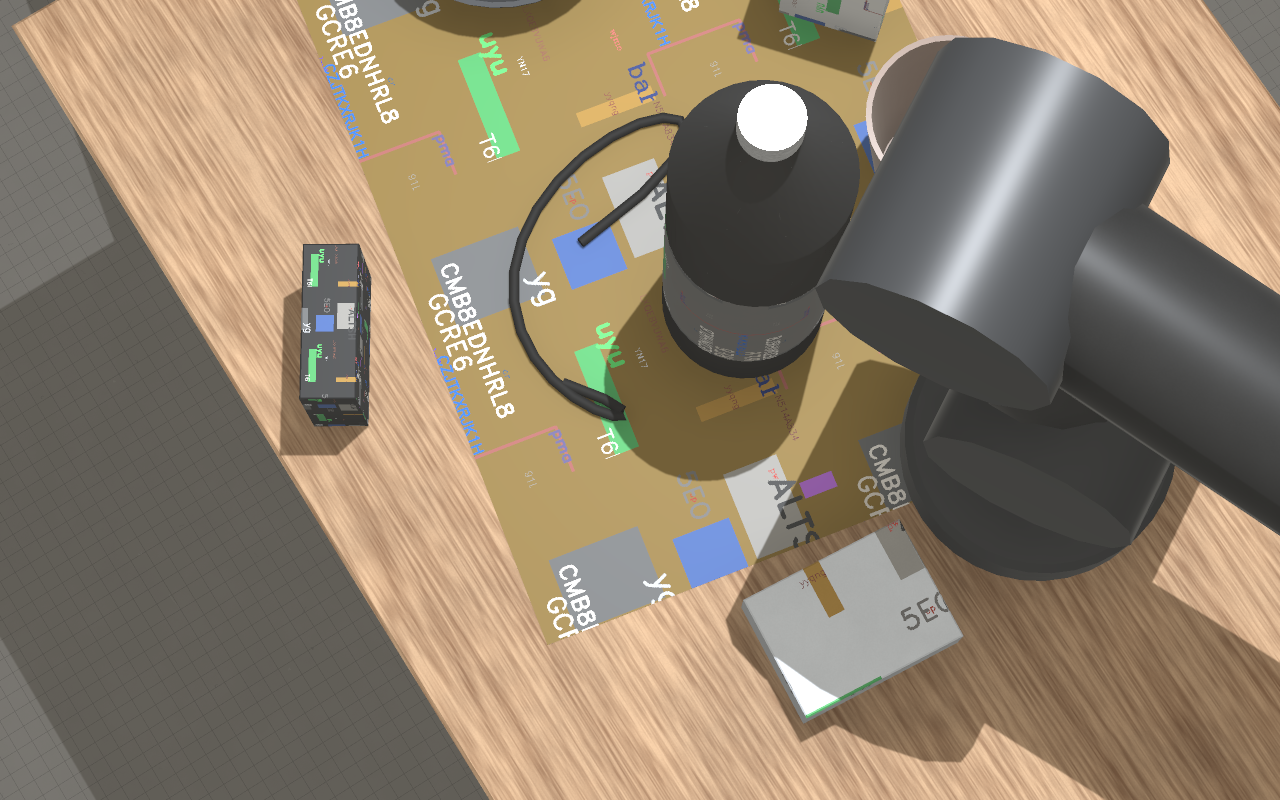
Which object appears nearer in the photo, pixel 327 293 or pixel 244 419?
pixel 327 293

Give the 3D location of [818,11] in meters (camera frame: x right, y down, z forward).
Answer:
(0.097, -0.212, 1.486)

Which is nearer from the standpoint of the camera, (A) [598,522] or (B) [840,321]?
(B) [840,321]

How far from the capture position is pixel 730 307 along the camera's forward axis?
51.94 inches

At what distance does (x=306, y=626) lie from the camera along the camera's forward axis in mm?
2219

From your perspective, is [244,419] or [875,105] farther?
[244,419]

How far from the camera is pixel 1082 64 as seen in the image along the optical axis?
4.925 ft

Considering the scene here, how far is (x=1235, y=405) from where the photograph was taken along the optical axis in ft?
3.61

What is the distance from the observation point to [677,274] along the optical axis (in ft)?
4.38

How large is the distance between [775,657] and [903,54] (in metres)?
0.32

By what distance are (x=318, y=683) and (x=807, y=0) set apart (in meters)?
0.93

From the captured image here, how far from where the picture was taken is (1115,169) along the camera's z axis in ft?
3.63

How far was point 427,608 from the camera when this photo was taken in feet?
4.71

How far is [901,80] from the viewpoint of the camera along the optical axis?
1429mm

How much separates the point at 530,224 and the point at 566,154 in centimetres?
4.6

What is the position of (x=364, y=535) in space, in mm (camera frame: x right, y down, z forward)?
(-146, 72, 1444)

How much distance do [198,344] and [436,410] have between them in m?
0.85
